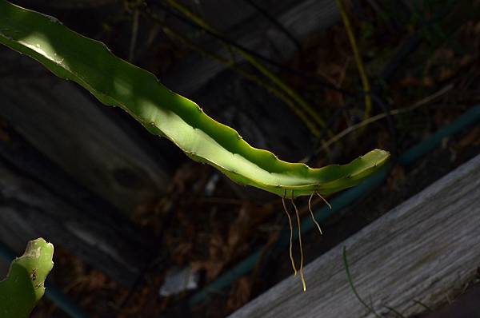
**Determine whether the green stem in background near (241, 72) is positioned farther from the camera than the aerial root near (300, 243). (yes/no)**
Yes

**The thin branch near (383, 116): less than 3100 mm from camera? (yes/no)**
Yes

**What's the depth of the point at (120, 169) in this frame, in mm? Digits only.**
1528

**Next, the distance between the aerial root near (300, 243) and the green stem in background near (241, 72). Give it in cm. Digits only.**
47.0

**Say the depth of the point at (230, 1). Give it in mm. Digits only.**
1414

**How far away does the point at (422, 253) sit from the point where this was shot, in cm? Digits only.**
102.7

